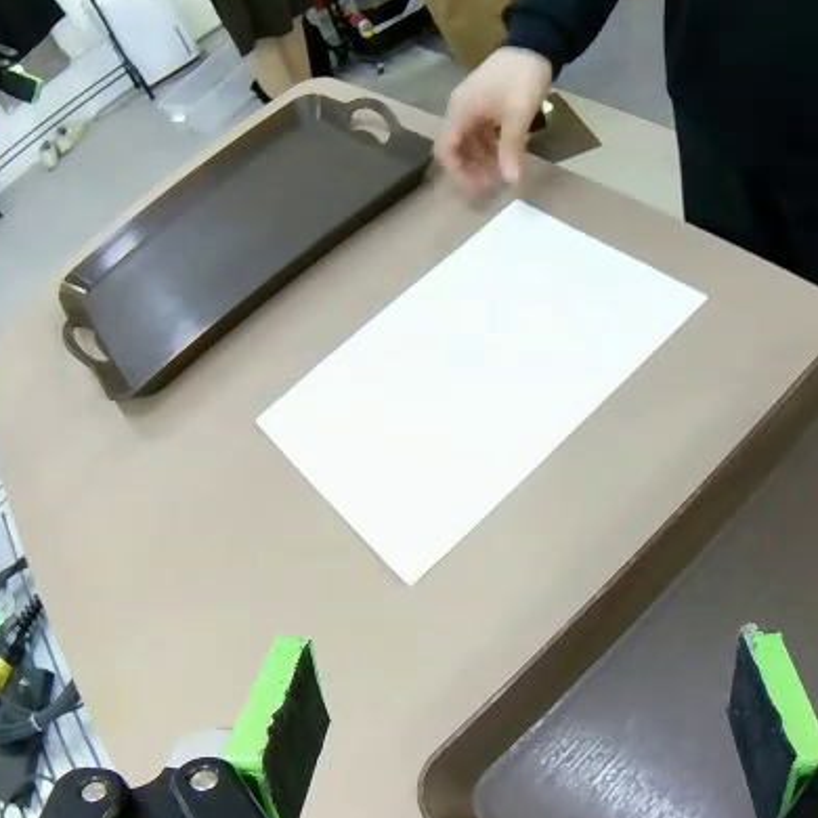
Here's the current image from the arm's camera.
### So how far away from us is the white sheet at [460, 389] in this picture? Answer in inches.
21.6

